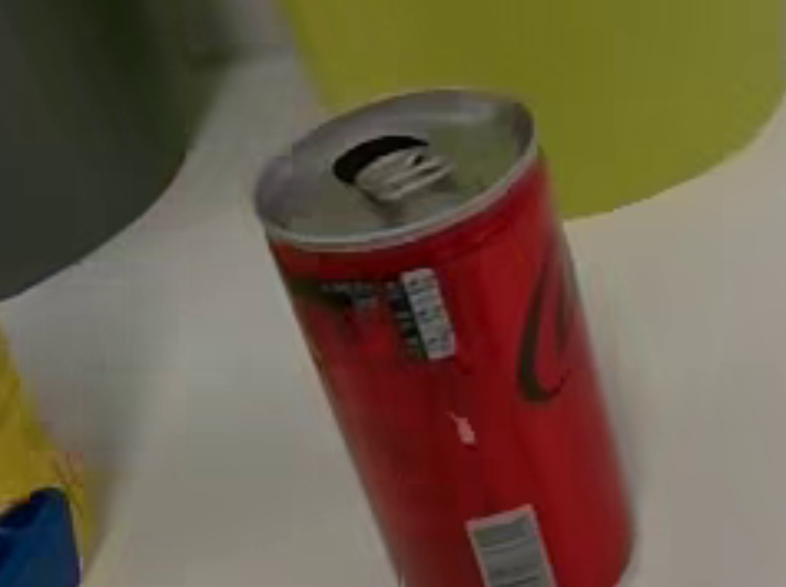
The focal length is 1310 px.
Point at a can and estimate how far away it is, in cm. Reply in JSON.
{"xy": [429, 276], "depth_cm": 21.7}
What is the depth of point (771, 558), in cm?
27.1
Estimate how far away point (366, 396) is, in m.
0.233
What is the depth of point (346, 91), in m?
0.408
